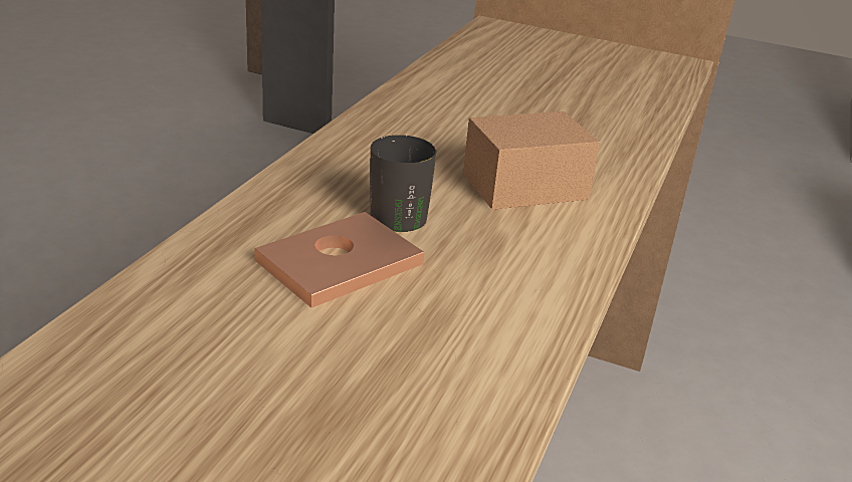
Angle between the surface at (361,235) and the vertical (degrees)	90°
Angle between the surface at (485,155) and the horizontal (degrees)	90°
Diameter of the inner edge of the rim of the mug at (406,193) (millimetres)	86 mm
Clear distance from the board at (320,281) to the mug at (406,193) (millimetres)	9 mm
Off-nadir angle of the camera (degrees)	59°
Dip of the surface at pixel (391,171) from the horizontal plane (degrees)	89°
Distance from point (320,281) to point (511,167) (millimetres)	353 mm
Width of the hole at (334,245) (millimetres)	49 mm
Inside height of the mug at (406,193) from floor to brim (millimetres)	98 mm
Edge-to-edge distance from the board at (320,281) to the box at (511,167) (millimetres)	178 mm
